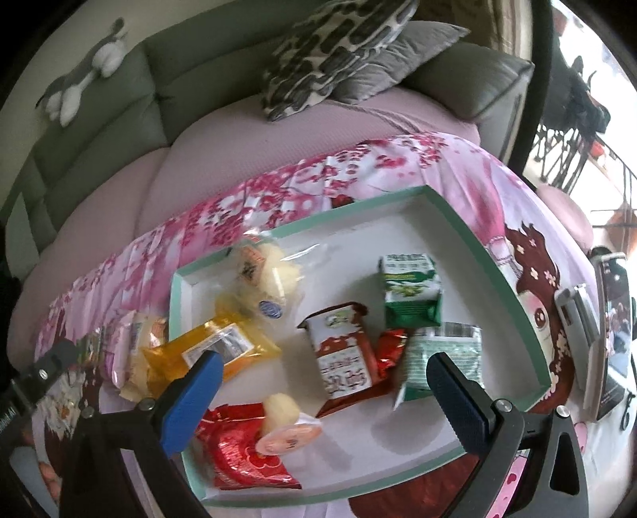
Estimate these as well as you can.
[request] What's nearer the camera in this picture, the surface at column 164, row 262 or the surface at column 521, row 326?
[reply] surface at column 521, row 326
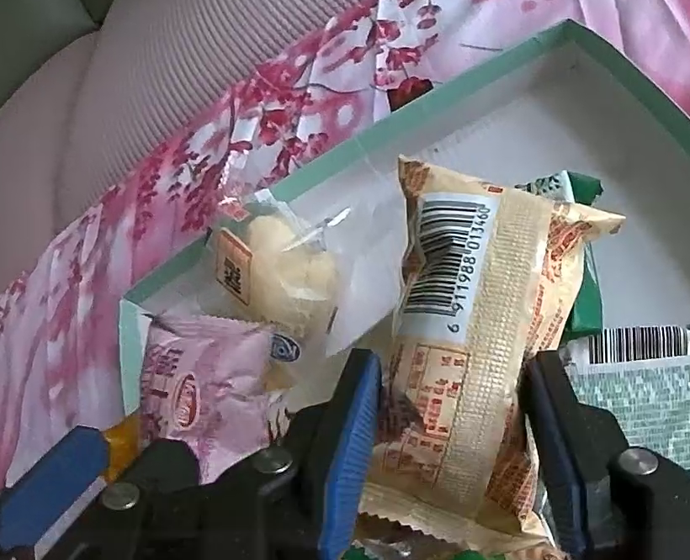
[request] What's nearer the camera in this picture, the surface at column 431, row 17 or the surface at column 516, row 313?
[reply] surface at column 516, row 313
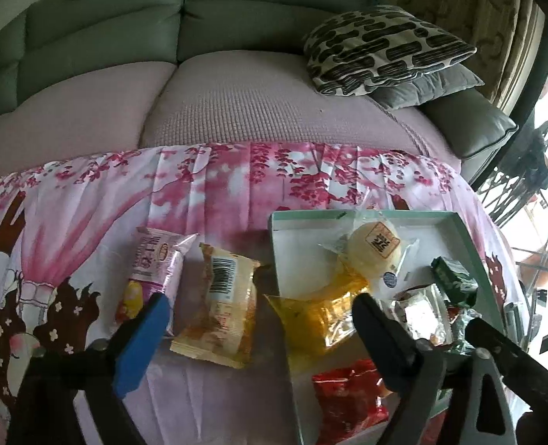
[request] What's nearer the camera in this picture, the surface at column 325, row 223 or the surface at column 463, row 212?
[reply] surface at column 325, row 223
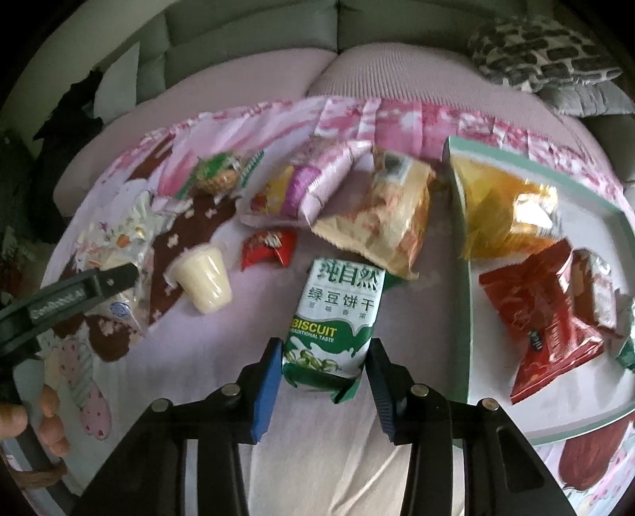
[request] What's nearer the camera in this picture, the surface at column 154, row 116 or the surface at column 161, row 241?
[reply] surface at column 161, row 241
